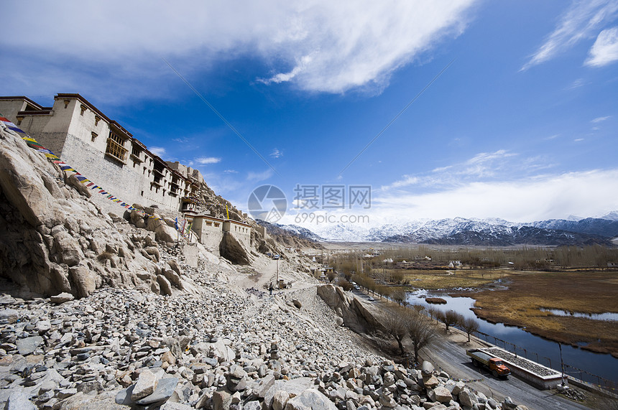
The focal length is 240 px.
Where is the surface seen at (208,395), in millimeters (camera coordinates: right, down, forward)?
(-2682, 5095, 6316)

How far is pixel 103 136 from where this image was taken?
74.5 ft

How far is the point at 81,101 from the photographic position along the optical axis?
20266 millimetres

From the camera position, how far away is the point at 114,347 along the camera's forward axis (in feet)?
25.9

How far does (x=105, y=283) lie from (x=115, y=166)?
55.3ft

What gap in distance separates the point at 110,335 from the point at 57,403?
332 centimetres

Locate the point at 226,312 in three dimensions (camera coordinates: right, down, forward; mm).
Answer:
(-5378, 7045, 15430)

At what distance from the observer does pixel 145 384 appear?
18.7 feet

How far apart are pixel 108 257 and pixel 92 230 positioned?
1.76 metres

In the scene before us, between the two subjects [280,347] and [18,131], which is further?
[18,131]

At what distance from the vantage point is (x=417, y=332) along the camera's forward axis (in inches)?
971

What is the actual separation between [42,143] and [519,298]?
80.3 meters

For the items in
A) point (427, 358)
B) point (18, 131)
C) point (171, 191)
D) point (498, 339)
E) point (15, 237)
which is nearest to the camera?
point (15, 237)

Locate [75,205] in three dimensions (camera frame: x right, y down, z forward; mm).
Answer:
(-13724, 0, 13852)

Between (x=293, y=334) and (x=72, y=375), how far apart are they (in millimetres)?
12930

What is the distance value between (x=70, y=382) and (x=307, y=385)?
6456 mm

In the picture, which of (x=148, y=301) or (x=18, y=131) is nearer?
(x=148, y=301)

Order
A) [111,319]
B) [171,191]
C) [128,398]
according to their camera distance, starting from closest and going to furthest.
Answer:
[128,398], [111,319], [171,191]

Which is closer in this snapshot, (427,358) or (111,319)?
(111,319)

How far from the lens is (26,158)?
12562 mm

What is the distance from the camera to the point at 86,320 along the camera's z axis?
919 cm

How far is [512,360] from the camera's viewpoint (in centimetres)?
2380

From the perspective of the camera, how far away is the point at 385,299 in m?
47.4
